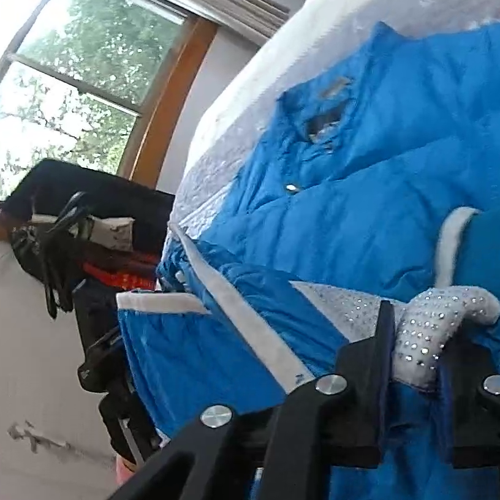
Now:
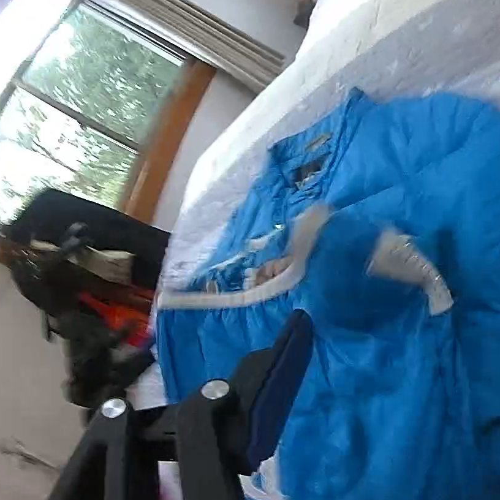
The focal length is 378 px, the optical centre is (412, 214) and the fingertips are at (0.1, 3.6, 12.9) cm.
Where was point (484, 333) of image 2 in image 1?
out of view
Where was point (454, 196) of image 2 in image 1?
out of view
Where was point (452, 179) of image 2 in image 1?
out of view
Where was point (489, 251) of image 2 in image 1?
out of view
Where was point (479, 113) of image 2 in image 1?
out of view
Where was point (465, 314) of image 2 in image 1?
out of view
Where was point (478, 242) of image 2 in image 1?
out of view
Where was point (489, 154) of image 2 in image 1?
out of view
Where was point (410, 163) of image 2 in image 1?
[464, 107]
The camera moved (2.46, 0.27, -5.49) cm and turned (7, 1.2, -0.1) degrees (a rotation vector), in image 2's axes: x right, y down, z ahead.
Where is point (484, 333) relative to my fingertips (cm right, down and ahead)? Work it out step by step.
Same point in image 1: out of view, so can't triangulate
Estimated depth ~ 15.8 cm
Right of the camera ~ 3.2 cm
Down from the camera ~ 5.2 cm
From the fingertips = (right, down, depth) - fingertips = (3.2, 5.2, 15.8) - (0.1, 3.6, 12.9) = (3.1, 1.6, 2.9) cm
Would the fingertips close on that exact spot? no
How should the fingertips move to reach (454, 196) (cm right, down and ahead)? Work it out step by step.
Same point in image 1: out of view, so can't triangulate
Estimated depth ~ 19.7 cm
Right of the camera = (x - centre x) * depth / focal length = (454 - 412) * 19.7 / 378 = 2.2 cm
Down from the camera = (y - centre y) * depth / focal length = (196 - 214) * 19.7 / 378 = -0.9 cm
From the fingertips = (right, down, depth) - fingertips = (2.2, -0.9, 19.7) - (0.1, 3.6, 12.9) = (2.1, -4.5, 6.8) cm
Would the fingertips close on that exact spot? no
